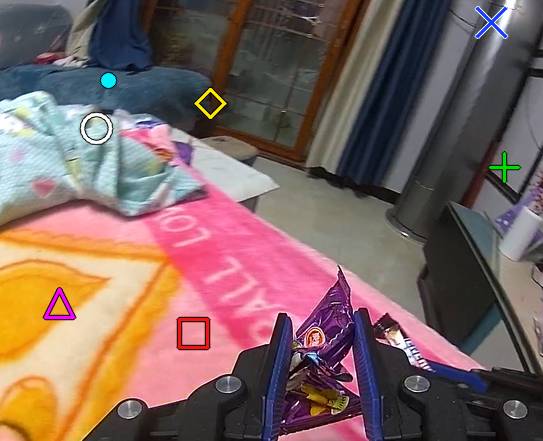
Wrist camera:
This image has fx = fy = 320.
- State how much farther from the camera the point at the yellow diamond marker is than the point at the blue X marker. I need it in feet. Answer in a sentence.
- Relative to the point at the blue X marker, the point at the yellow diamond marker is further back by 3.6 ft.
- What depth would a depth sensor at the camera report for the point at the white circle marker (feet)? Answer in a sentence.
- The camera's distance to the point at the white circle marker comes out to 1.3 ft.
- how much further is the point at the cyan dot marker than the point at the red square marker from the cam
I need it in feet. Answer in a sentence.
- The point at the cyan dot marker is farther from the camera than the point at the red square marker by 4.0 ft.
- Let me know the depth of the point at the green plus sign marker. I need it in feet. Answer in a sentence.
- The point at the green plus sign marker lies at roughly 5.0 ft from the camera.
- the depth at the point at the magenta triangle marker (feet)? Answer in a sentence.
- The camera sees the point at the magenta triangle marker at a depth of 0.8 ft.
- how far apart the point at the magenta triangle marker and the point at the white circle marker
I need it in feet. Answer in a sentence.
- distance from the point at the magenta triangle marker to the point at the white circle marker is roughly 0.8 ft
